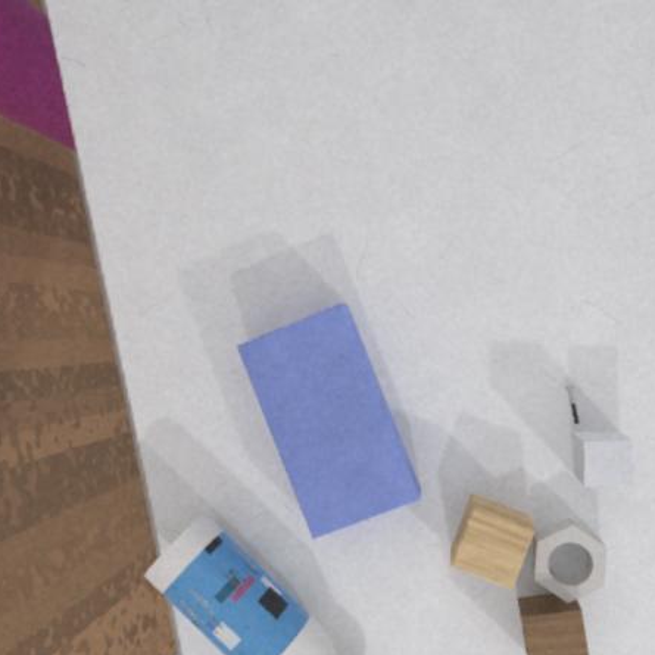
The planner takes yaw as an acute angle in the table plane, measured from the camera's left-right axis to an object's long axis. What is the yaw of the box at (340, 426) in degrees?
68
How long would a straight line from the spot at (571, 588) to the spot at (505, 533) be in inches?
2.1
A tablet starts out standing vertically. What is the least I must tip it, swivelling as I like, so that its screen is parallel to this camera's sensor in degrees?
81
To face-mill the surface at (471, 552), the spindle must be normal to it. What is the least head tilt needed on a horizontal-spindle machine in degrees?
90
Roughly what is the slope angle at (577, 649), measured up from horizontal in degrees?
0
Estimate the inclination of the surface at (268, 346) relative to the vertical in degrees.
90
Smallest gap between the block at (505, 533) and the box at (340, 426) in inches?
1.1
